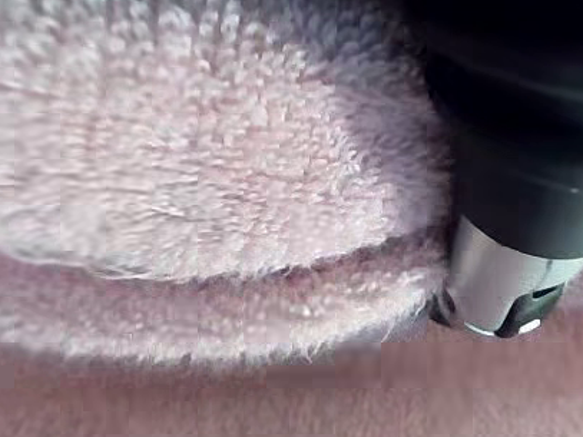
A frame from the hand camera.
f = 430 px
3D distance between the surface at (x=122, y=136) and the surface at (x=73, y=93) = 1.0 centimetres
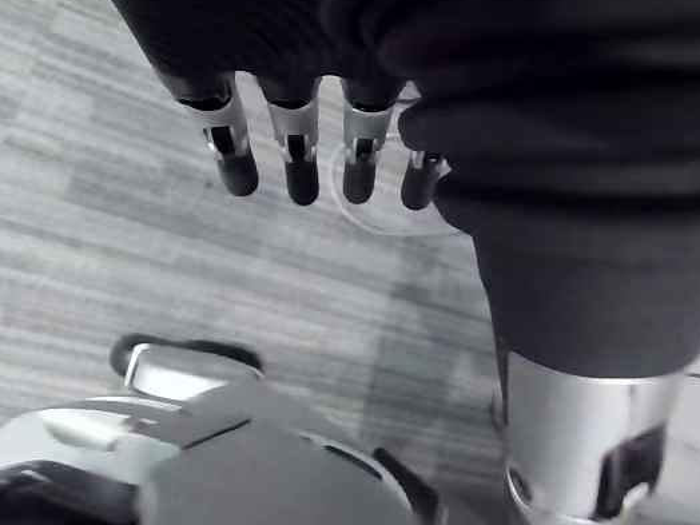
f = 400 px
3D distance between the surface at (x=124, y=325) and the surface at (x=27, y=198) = 20.7 centimetres
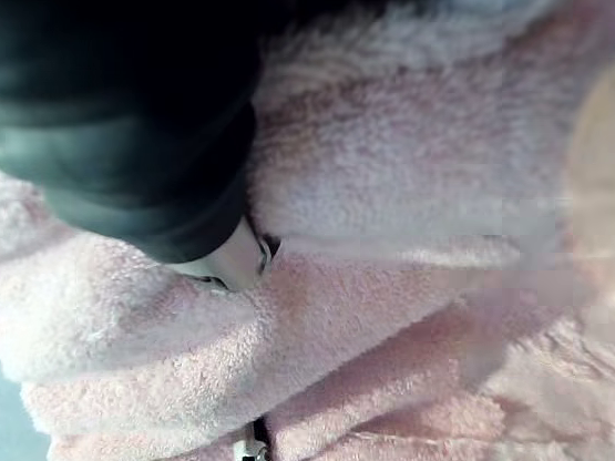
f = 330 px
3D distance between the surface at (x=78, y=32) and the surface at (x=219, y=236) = 5.3 centimetres
